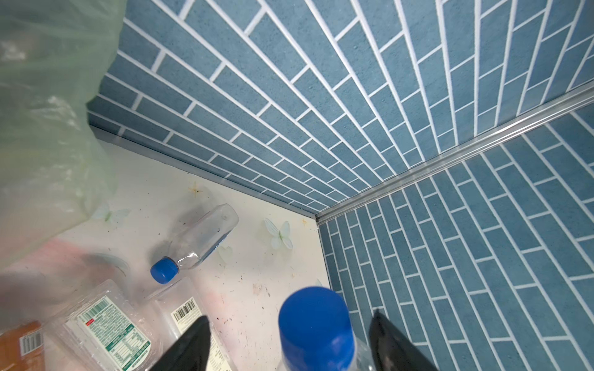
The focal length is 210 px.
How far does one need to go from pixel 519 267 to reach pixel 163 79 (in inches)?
30.70

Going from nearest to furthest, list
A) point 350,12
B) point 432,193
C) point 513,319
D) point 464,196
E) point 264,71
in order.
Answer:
point 350,12 < point 264,71 < point 513,319 < point 464,196 < point 432,193

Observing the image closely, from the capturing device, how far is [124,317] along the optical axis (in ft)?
0.74

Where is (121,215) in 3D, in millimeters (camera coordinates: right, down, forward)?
(-254, 17, 315)

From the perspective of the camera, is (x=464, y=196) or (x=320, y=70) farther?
(x=464, y=196)

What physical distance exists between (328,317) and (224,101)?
35.2cm

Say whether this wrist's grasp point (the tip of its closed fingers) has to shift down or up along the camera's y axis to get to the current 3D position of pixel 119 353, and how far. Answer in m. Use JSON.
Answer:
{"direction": "down", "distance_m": 0.094}

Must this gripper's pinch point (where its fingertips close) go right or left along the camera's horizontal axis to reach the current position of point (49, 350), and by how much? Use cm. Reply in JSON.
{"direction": "left", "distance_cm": 25.2}

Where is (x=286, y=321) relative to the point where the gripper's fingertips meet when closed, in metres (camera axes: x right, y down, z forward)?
(-0.001, -0.002, -0.002)

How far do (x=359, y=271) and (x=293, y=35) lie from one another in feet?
2.12

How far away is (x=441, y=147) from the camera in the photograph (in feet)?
1.86

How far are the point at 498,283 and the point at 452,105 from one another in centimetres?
39.5

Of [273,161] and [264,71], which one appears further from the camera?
[273,161]

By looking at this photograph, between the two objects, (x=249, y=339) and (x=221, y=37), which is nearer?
(x=221, y=37)

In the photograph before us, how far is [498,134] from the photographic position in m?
0.53

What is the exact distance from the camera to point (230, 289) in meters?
0.40

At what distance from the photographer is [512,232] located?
19.15 inches

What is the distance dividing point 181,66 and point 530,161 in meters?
0.76

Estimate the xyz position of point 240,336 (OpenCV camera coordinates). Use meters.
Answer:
(-0.090, 0.230, 0.385)

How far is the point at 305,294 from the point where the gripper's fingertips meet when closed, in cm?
1.4

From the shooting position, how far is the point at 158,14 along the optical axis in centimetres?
24.2

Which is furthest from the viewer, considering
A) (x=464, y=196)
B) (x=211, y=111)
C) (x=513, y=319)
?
(x=464, y=196)

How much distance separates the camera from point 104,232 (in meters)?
0.29

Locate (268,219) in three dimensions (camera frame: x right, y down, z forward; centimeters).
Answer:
(-5.6, 4.5, 57.0)

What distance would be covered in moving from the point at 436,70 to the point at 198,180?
0.49 metres

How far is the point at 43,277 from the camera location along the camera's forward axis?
23.5 cm

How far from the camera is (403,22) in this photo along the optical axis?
11.30 inches
